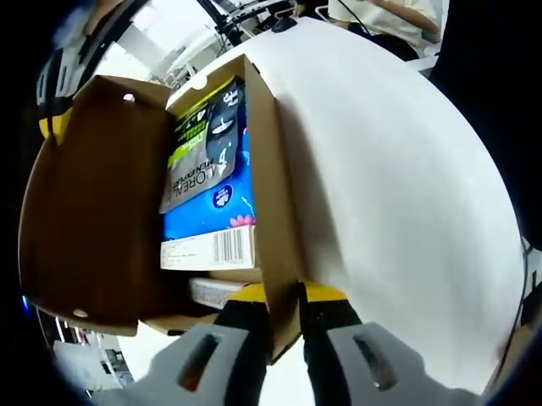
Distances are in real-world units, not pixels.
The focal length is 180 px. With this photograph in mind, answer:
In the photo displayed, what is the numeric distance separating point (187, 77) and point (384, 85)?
340.1 cm

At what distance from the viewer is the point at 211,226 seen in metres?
0.14

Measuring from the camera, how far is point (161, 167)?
20.1 cm

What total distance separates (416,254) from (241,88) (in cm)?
25.9

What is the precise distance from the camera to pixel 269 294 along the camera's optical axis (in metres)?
0.09

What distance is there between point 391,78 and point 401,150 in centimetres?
13.6

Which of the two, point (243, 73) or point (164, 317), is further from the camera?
point (243, 73)

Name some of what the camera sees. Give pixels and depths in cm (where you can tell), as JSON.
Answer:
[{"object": "blue pack", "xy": [224, 211], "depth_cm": 13.5}, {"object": "brown cardboard shoe box", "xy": [274, 170], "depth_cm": 14.7}, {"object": "person", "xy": [398, 17]}, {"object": "white table", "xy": [398, 170], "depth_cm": 15.3}]

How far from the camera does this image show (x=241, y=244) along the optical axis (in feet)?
0.38

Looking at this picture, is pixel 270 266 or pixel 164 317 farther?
pixel 164 317

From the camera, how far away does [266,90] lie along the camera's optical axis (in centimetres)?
19.2

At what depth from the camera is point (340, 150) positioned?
0.604 feet

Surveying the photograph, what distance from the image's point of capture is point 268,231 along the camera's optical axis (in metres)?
0.11

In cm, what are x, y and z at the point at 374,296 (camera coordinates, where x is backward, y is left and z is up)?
(-13.2, -8.2, -8.3)

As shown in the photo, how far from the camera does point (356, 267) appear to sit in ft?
0.48

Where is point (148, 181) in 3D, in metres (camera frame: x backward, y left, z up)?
(-0.180, 0.173, 0.030)

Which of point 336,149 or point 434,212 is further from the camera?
point 336,149

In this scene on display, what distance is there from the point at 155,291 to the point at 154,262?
0.03m
